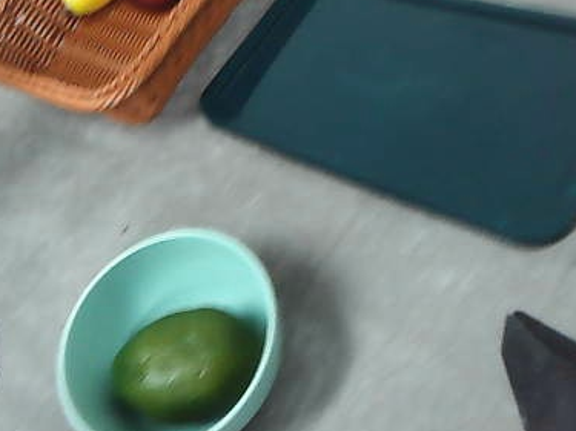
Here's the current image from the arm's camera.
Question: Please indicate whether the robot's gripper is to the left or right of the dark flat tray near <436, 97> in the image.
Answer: left

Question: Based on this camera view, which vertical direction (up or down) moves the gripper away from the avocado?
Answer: up

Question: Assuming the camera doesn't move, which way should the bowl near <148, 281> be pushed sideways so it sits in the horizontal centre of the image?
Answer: right

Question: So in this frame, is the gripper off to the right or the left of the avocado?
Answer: right

